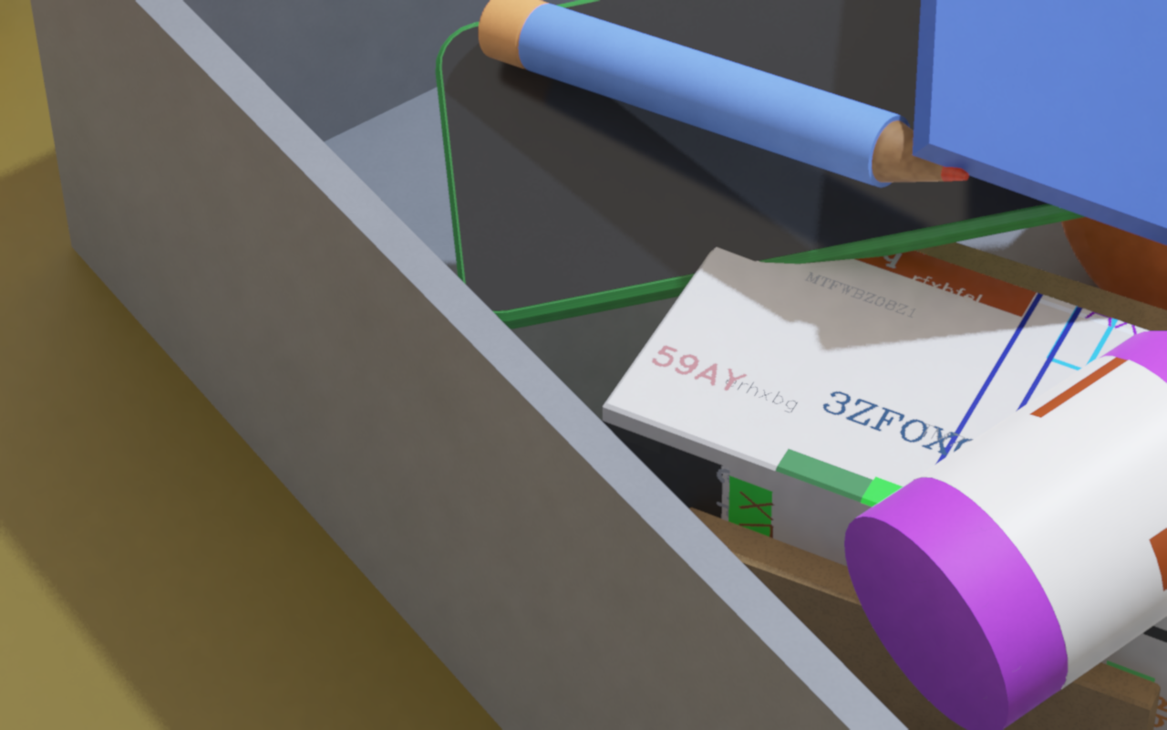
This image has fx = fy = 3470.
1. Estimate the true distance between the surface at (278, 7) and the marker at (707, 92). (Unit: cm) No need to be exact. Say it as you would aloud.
Fifteen centimetres
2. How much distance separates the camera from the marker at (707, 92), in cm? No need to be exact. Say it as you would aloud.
Seventy-six centimetres
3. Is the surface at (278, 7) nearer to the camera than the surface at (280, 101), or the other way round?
The surface at (280, 101)
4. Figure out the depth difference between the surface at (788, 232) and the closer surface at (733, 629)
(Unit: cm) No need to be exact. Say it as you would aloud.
Thirteen centimetres
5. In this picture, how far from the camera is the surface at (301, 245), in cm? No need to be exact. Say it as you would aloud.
Seventy-four centimetres
